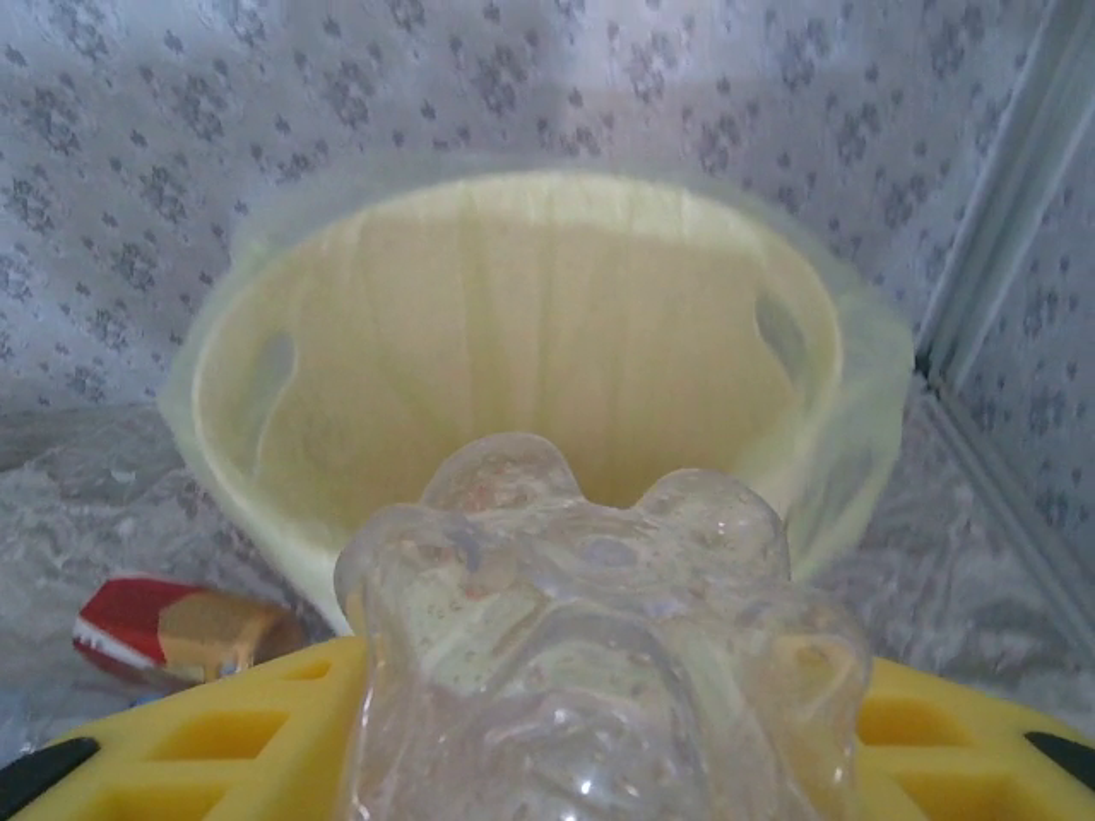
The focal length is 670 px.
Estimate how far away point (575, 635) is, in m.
0.07
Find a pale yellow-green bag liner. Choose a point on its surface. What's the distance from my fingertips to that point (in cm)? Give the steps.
Where the fingertips would meet: at (557, 664), depth ≈ 9.3 cm
Pale yellow-green bag liner: at (647, 320), depth ≈ 40.4 cm
Ahead = object depth - fingertip depth = 40.4 - 9.3 = 31.1 cm
Right of the fingertips ≈ 5.8 cm
Down from the fingertips ≈ -9.0 cm
Distance = √(ahead² + right² + down²) = √(31.1² + 5.8² + (-9.0)²) = 32.9 cm
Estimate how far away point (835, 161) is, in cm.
56.7
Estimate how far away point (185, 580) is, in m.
0.55
